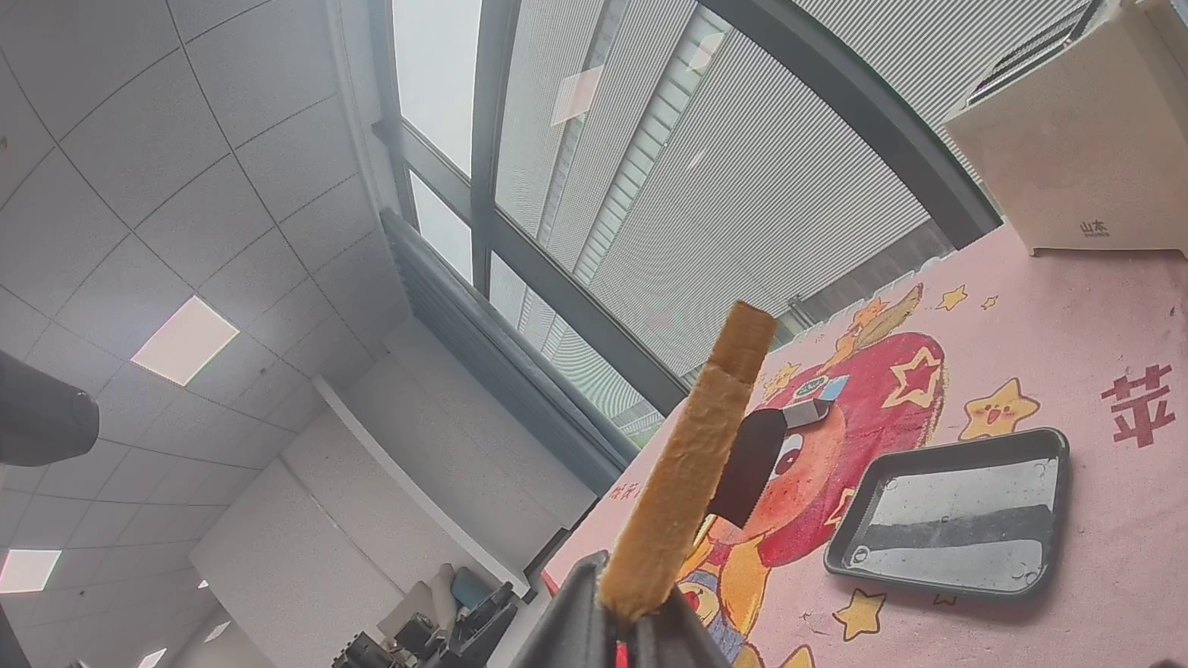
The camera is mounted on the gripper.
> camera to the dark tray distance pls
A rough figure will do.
18 centimeters
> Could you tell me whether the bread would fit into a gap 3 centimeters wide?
yes
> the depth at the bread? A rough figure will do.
6 centimeters
